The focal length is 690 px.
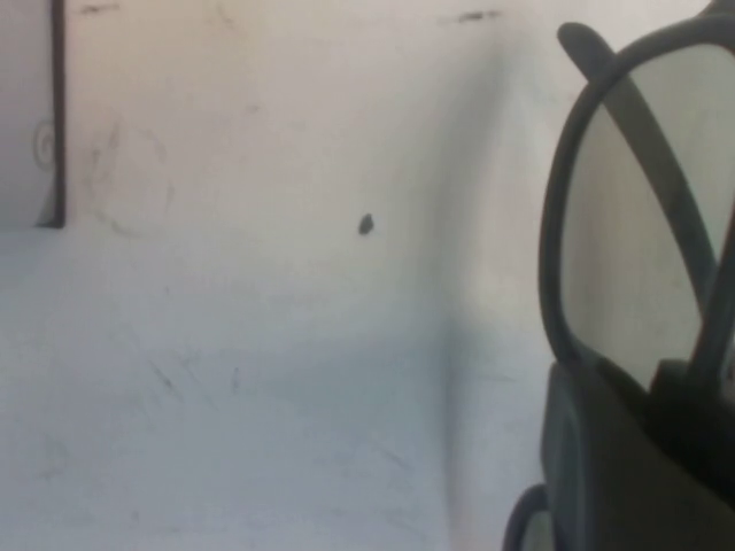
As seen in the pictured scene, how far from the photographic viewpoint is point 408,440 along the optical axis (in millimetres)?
165

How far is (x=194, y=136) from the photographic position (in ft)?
0.51

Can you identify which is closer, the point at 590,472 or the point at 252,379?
the point at 590,472

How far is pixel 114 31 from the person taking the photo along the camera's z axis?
153 mm

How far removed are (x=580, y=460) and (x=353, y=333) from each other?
0.08 metres

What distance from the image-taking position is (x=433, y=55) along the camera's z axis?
0.15 metres

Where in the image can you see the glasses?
(643, 230)

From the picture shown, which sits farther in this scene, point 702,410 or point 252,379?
point 252,379

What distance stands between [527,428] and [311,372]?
5.2cm

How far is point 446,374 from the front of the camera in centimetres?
16.2

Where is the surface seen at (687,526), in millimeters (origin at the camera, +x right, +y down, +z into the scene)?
(32, 24, 69)

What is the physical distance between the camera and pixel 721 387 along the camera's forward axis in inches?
4.11

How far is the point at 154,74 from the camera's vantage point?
0.505 ft

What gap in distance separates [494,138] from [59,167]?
3.85 inches

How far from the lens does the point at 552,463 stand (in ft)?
0.37

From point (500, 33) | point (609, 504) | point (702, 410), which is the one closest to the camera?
point (609, 504)

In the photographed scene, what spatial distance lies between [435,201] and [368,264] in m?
0.02

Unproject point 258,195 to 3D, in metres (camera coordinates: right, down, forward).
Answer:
(-0.022, -0.020, 0.157)
